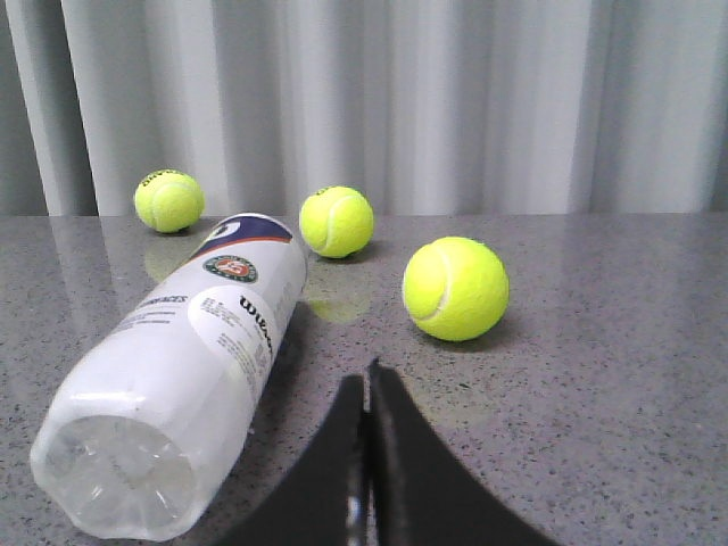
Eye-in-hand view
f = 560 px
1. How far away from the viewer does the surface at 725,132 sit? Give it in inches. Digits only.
24.0
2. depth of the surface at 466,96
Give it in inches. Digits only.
24.4
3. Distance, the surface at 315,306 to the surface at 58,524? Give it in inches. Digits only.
8.7
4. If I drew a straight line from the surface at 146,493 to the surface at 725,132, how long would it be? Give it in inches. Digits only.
26.0
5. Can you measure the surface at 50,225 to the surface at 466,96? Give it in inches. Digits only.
19.2
